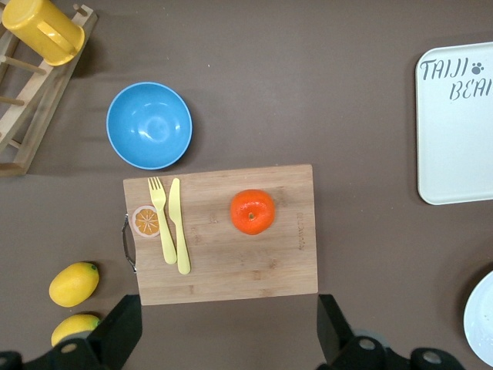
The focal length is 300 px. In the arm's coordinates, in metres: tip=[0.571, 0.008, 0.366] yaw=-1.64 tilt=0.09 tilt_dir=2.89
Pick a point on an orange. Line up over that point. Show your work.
Orange: at (252, 210)
Spot straight below the gripper: (245, 190)
Error right in the picture: about 0.010 m
Error up in the picture: about -0.025 m
Picture right, in the arm's axes = (cos(yaw), sin(yaw)) = (cos(-1.64), sin(-1.64)) = (-0.069, -0.998)
Picture up, in the arm's axes = (-sin(yaw), cos(yaw)) = (0.998, -0.069)
Move = error right * picture right + error up * picture up = 0.010 * (-0.069, -0.998) + (-0.025) * (0.998, -0.069) = (-0.026, -0.008) m
Goal = tip + move = (0.571, 0.008) + (-0.026, -0.008) = (0.545, 0.000) m
Distance to move = sqrt((-0.026)^2 + (-0.008)^2) = 0.027 m
Already lined up (within 0.02 m)? 0.027 >= 0.02, so no
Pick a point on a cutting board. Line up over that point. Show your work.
Cutting board: at (236, 265)
Spot straight below the gripper: (245, 190)
Error right in the picture: about -0.020 m
Error up in the picture: about -0.142 m
Picture right, in the arm's axes = (cos(yaw), sin(yaw)) = (cos(-1.64), sin(-1.64)) = (-0.069, -0.998)
Picture up, in the arm's axes = (-sin(yaw), cos(yaw)) = (0.998, -0.069)
Move = error right * picture right + error up * picture up = -0.020 * (-0.069, -0.998) + (-0.142) * (0.998, -0.069) = (-0.140, 0.030) m
Goal = tip + move = (0.571, 0.008) + (-0.140, 0.030) = (0.431, 0.038) m
Distance to move = sqrt((-0.140)^2 + 0.030^2) = 0.143 m
Already lined up (within 0.02 m)? 0.143 >= 0.02, so no
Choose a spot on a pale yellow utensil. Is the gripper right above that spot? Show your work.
Pale yellow utensil: at (158, 196)
Spot straight below the gripper: (245, 190)
Error right in the picture: about -0.153 m
Error up in the picture: about -0.011 m
Picture right, in the arm's axes = (cos(yaw), sin(yaw)) = (cos(-1.64), sin(-1.64)) = (-0.069, -0.998)
Picture up, in the arm's axes = (-sin(yaw), cos(yaw)) = (0.998, -0.069)
Move = error right * picture right + error up * picture up = -0.153 * (-0.069, -0.998) + (-0.011) * (0.998, -0.069) = (0.000, 0.153) m
Goal = tip + move = (0.571, 0.008) + (0.000, 0.153) = (0.571, 0.161) m
Distance to move = sqrt(0.000^2 + 0.153^2) = 0.153 m
Lined up (within 0.02 m)? 0.153 >= 0.02, so no
